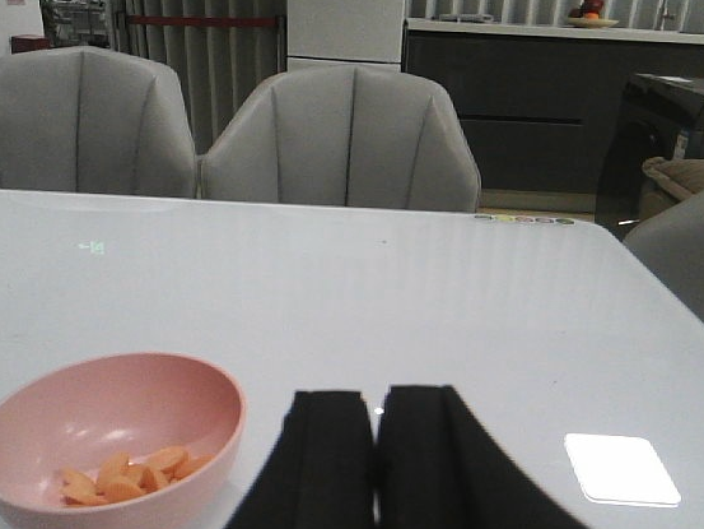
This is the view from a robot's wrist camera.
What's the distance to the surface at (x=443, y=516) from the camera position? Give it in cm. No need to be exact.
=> about 9 centimetres
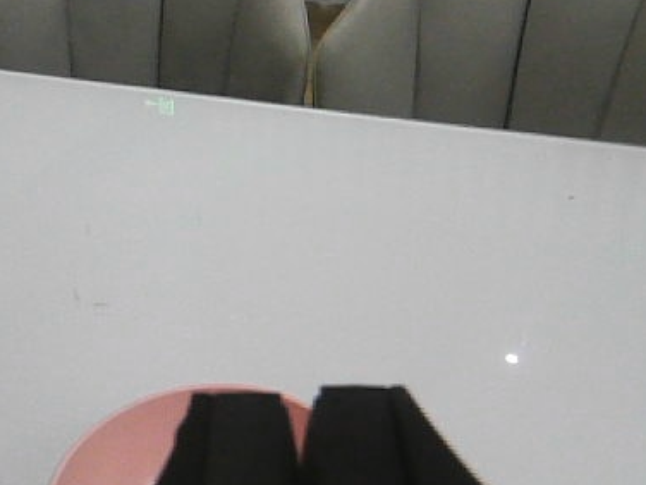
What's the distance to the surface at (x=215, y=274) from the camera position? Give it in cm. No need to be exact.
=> about 60 centimetres
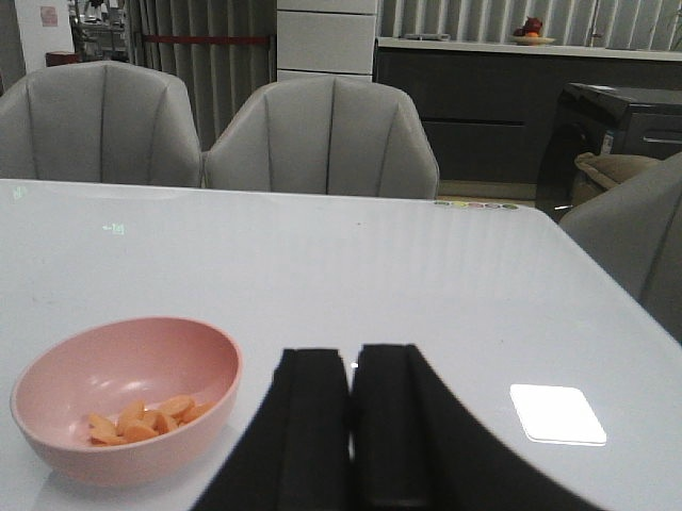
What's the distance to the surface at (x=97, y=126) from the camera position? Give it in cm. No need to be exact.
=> about 117 centimetres
